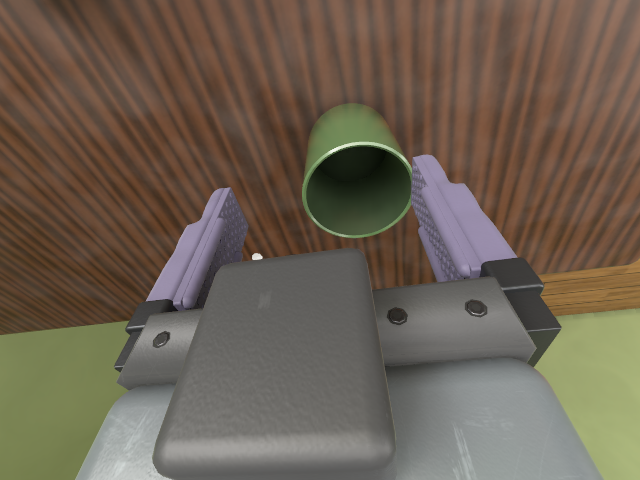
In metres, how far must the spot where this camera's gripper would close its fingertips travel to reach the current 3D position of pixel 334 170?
0.137

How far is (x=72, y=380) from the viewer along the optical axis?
1077 millimetres

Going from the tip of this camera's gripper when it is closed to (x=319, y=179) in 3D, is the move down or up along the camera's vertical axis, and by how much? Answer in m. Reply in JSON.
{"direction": "up", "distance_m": 0.032}

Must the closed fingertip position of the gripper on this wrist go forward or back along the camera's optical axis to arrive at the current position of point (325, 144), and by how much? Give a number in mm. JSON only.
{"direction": "forward", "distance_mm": 40}

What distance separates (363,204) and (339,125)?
77 millimetres

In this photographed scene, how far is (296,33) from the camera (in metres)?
0.215

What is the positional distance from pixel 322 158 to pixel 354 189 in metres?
0.099

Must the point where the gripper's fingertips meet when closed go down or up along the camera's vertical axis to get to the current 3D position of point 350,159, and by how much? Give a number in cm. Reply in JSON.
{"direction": "up", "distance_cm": 5.3}

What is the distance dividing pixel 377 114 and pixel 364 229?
9.7 cm

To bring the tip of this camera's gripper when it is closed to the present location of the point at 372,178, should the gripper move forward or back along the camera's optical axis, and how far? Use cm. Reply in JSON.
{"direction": "forward", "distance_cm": 12.4}

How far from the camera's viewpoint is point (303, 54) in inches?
8.81

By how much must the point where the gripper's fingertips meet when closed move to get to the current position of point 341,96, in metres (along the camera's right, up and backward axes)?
(0.017, 0.098, -0.088)

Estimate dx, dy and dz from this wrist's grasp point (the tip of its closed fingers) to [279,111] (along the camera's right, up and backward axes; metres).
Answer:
(-0.037, 0.089, -0.096)

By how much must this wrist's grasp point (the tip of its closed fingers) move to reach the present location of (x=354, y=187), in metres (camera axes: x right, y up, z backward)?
(0.033, 0.027, -0.128)

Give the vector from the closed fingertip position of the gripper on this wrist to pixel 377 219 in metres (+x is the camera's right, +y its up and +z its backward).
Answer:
(0.047, -0.008, -0.083)

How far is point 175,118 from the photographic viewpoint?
257 millimetres

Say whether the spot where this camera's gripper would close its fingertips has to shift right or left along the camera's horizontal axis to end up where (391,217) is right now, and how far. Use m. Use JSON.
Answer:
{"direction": "right", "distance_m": 0.056}

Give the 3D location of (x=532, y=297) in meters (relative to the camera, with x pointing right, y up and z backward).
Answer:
(0.056, -0.015, -0.076)

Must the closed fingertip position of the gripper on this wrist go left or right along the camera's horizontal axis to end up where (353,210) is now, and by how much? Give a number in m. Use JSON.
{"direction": "right", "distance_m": 0.029}

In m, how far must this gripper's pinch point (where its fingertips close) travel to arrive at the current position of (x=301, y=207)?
0.168
